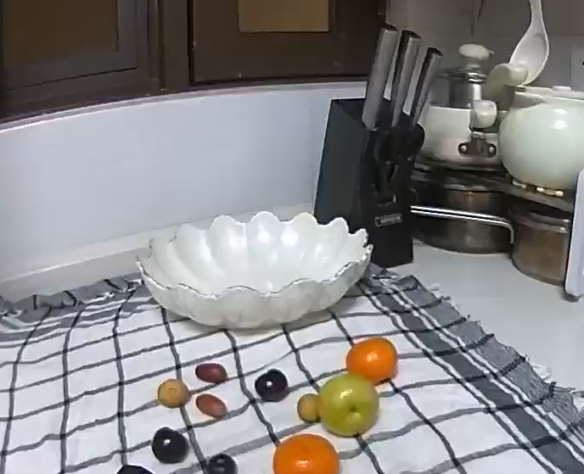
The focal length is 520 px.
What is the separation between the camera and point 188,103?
0.740 m

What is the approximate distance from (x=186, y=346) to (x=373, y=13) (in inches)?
26.58

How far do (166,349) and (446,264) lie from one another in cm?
41.2

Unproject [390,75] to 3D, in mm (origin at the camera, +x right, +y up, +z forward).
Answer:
(112, 199, 608)

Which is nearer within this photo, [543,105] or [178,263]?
[543,105]

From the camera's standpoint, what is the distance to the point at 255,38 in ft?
2.687

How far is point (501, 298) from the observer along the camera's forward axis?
23.87 inches

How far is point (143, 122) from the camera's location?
2.361ft

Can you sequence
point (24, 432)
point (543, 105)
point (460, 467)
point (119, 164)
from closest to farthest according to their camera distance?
point (460, 467) → point (24, 432) → point (543, 105) → point (119, 164)

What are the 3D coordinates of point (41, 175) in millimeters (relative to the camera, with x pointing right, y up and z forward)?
(-353, 96, 675)

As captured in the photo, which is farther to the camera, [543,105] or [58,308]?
[58,308]

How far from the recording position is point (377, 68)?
599mm

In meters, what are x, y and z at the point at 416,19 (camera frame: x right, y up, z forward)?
(0.202, 0.387, 0.847)

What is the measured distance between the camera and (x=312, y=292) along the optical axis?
531mm

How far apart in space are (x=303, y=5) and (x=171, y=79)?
0.263 meters

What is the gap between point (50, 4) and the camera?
0.745m

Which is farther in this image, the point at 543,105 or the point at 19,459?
the point at 543,105

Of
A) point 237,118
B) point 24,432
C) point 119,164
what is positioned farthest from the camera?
point 237,118

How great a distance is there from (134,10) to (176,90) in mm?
177

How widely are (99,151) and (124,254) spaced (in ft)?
0.504

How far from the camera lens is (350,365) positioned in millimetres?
448

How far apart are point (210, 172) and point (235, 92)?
0.411 ft

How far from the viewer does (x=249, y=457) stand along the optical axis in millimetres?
367
